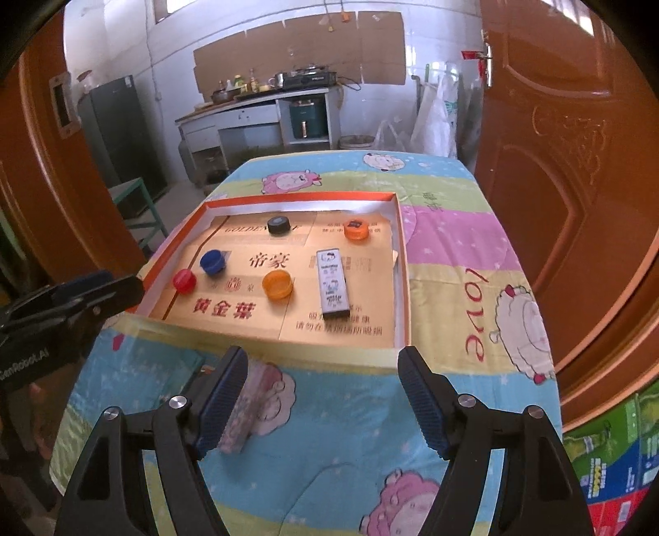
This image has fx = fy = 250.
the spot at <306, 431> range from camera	0.166 metres
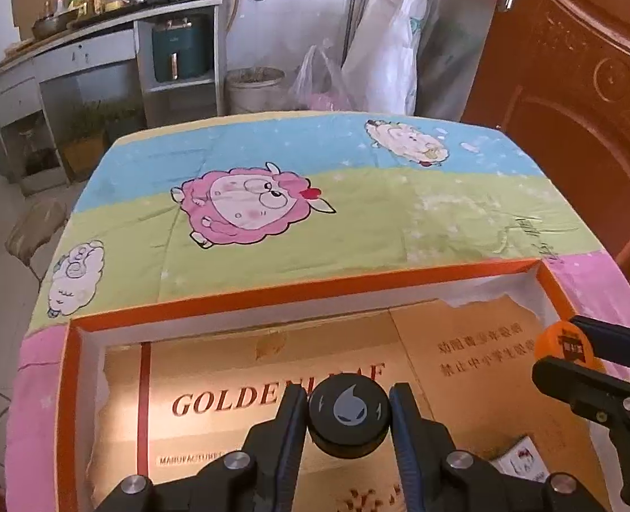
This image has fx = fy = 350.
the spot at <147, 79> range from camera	1.238 metres
